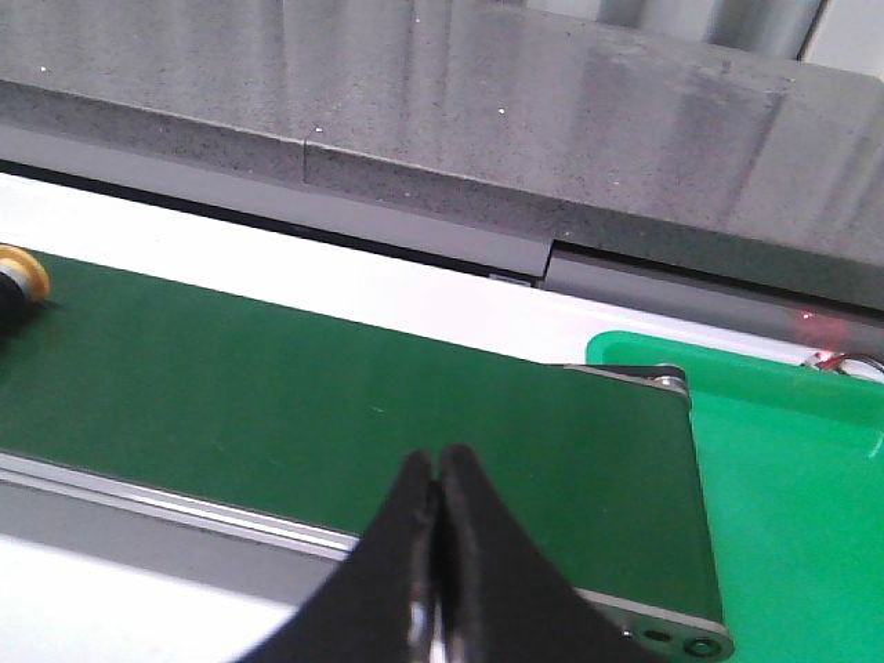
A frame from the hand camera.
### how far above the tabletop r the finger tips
24 centimetres

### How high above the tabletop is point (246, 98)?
9 centimetres

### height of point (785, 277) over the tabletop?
6 centimetres

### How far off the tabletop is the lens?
34 centimetres

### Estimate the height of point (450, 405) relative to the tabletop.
7 centimetres

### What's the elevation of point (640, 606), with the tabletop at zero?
7 centimetres

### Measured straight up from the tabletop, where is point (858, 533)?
0 centimetres

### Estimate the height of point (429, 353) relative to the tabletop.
7 centimetres

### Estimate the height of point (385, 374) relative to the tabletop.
7 centimetres

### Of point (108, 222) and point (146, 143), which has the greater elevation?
Point (146, 143)

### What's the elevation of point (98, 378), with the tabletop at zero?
7 centimetres

